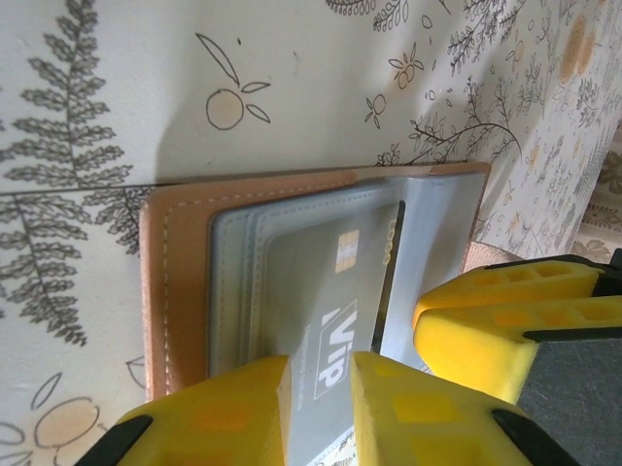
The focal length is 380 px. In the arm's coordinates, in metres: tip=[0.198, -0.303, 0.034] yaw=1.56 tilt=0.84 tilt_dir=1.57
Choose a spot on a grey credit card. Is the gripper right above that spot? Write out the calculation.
Grey credit card: at (330, 282)
Spot straight below the gripper: (294, 354)
Offset right in the picture ≈ 0.014 m
Offset up in the picture ≈ 0.016 m
Picture right, in the arm's axes = (cos(yaw), sin(yaw)) = (cos(1.56), sin(1.56)) = (0.011, 1.000)
Picture up, in the arm's axes = (-sin(yaw), cos(yaw)) = (-1.000, 0.011)
Move = offset right · picture right + offset up · picture up = 0.014 · (0.011, 1.000) + 0.016 · (-1.000, 0.011) = (-0.016, 0.014) m
New position = tip + move = (0.198, -0.303) + (-0.016, 0.014) = (0.182, -0.289) m
Length of the move = √((-0.016)² + 0.014²) = 0.021 m
Lined up (within 0.02 m)? 0.021 ≥ 0.02, so no
